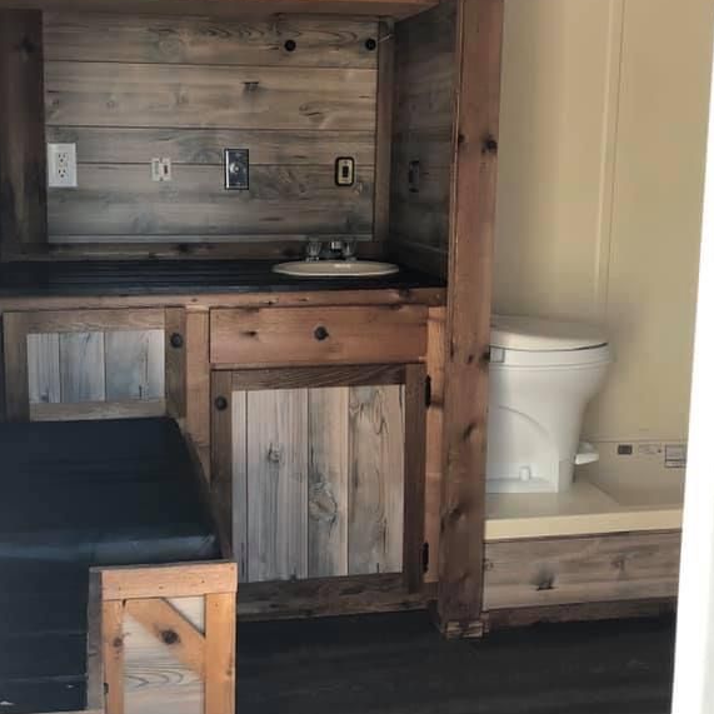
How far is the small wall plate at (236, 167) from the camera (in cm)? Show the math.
Opposite edges: (236, 148), (236, 191)
Physical size ≈ 13.6 cm
Size in pixels = 191 − 148 = 43 px
Focal length ≈ 990 px
Distance = focal length × physical size ÷ size in pixels = 990 × 13.6 ÷ 43 = 313.1 cm
